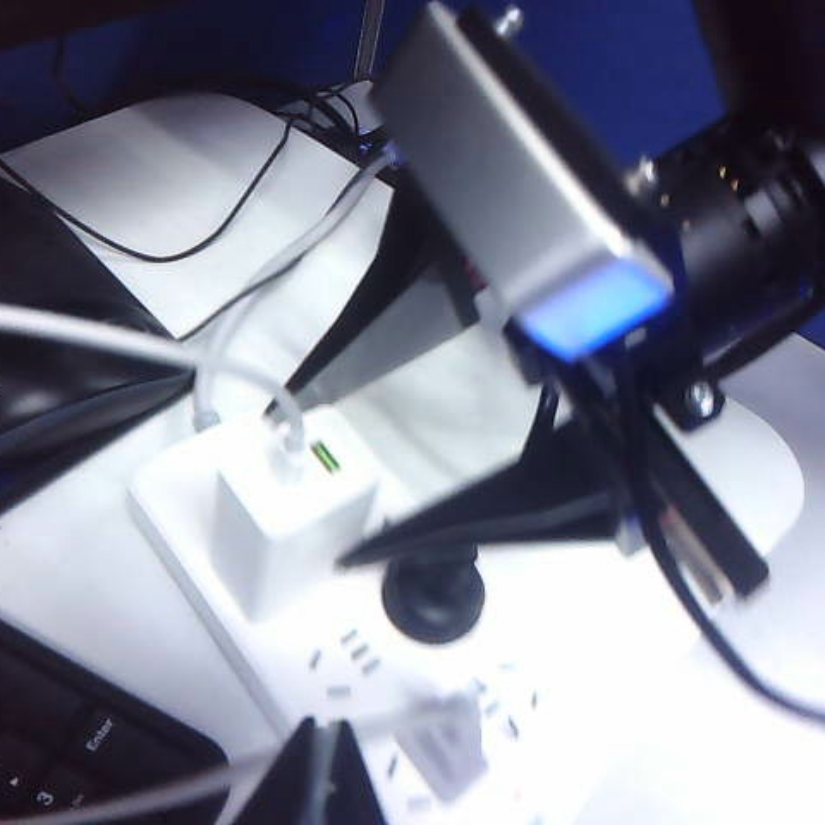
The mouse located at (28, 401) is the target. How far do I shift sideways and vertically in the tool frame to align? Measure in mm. 135 left, 61 down
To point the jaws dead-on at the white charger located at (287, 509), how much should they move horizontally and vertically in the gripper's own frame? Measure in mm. 27 left, 62 down
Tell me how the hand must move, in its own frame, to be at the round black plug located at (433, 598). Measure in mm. 20 right, 114 down, 148 forward
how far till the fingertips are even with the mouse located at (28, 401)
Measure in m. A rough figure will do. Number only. 0.20
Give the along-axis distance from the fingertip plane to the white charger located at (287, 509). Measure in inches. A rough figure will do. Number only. 5
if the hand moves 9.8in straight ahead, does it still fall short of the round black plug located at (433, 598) no
